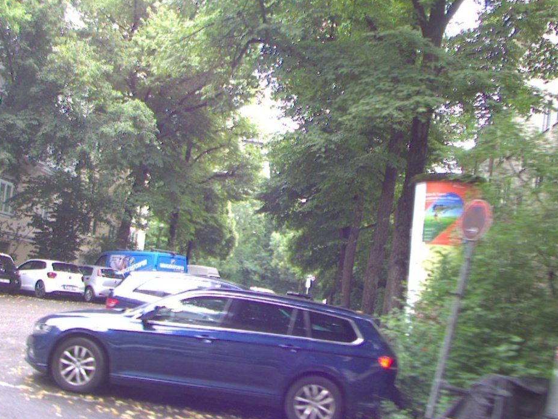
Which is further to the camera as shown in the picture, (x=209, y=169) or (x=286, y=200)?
(x=209, y=169)

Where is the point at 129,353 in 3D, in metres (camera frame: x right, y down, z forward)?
(-1.73, 1.60, 6.71)

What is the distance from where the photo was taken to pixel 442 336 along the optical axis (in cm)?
740

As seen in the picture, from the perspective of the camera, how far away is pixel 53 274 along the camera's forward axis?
21197mm

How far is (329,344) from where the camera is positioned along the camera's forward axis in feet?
22.4

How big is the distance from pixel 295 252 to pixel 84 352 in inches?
1718

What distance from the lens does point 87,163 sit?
2268 centimetres

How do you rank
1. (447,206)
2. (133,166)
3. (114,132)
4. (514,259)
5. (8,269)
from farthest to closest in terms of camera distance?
1. (133,166)
2. (114,132)
3. (8,269)
4. (447,206)
5. (514,259)

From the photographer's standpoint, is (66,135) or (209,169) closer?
(66,135)

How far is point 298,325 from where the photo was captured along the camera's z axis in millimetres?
7172

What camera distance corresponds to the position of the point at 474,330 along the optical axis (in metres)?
6.54

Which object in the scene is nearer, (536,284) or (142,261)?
(536,284)

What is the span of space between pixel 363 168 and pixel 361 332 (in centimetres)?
1741

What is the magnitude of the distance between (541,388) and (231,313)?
3.32m

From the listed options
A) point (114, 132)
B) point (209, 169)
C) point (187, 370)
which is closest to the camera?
point (187, 370)

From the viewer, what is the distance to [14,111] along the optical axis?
22616 millimetres

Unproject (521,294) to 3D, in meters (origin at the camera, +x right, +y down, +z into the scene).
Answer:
(2.79, 0.96, 6.98)

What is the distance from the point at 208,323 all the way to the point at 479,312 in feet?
12.0

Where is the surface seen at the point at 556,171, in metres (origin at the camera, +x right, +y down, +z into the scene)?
(4.33, -0.54, 9.72)

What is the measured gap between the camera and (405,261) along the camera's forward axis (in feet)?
49.7

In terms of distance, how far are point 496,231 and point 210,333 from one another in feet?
11.0

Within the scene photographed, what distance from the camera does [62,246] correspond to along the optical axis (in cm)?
2711

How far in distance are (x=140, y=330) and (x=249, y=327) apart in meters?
1.28
